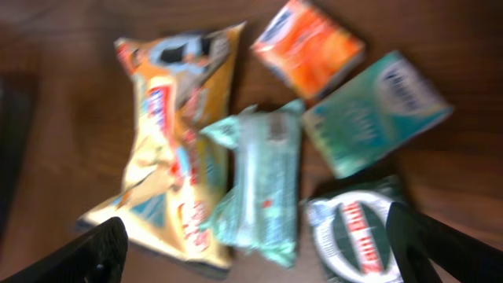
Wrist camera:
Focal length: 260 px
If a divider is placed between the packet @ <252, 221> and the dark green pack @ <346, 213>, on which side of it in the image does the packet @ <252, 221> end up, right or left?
left
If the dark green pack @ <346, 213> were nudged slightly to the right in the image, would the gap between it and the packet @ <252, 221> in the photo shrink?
no
